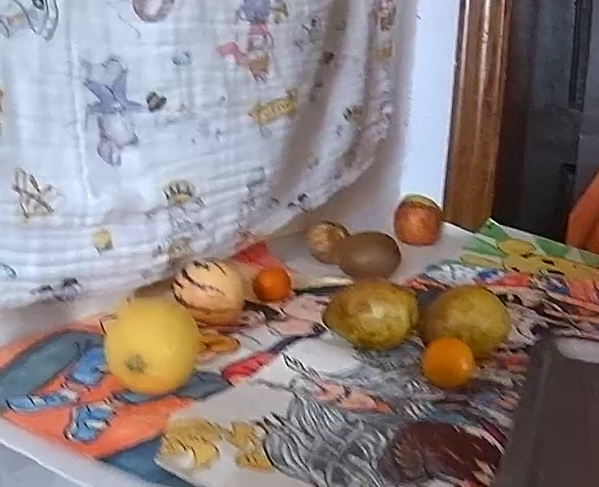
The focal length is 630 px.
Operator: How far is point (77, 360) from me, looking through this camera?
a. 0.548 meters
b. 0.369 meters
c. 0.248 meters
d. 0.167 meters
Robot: b
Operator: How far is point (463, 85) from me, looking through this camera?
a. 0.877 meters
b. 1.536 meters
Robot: a
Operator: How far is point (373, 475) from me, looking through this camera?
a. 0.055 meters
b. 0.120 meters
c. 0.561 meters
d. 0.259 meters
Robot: d
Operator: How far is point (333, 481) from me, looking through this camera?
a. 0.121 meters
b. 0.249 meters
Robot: b
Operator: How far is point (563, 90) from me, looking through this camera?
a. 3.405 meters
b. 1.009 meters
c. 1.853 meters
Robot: b
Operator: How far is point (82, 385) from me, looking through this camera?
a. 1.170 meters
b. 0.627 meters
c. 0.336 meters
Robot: c
